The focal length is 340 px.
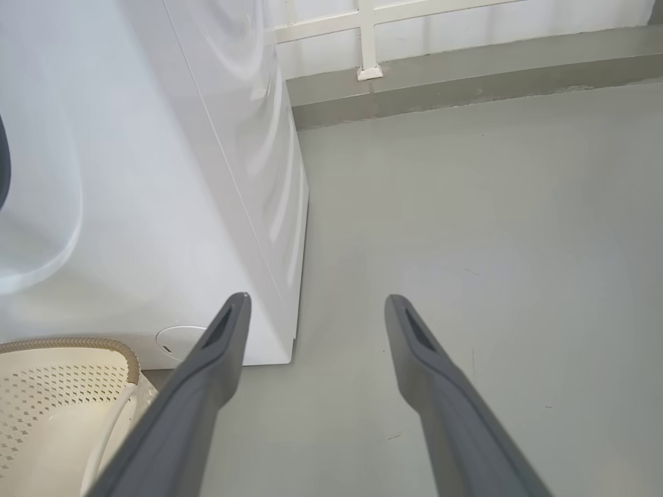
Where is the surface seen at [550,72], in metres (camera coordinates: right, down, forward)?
(0.522, -0.421, 0.826)

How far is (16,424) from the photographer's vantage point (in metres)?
0.408

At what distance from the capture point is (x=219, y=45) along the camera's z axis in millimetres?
280

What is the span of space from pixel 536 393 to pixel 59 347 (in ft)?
1.764

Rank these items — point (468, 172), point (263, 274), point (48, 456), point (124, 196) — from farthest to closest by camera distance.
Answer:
point (468, 172)
point (48, 456)
point (263, 274)
point (124, 196)

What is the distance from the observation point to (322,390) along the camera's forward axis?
1.327 ft

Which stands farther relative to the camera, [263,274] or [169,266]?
[263,274]

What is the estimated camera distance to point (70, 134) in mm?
209

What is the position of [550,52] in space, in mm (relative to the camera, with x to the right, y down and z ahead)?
(561, -506, 884)

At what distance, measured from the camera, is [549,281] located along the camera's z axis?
1.529ft

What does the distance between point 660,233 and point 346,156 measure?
1.849 feet

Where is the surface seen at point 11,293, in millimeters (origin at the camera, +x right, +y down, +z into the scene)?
(-340, 48, 325)

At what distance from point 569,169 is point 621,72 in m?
0.417

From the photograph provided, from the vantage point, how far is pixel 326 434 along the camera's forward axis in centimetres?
36.7

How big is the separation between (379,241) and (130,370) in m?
0.405

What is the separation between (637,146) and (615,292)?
1.268 feet

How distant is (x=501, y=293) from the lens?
0.467 metres

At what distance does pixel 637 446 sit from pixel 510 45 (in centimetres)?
102.1

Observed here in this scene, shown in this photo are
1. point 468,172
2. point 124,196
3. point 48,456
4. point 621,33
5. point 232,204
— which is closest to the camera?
point 124,196

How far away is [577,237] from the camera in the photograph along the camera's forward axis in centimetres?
51.5

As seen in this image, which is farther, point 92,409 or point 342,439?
point 92,409

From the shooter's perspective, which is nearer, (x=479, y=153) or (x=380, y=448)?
(x=380, y=448)

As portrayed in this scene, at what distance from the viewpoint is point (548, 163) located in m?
0.656
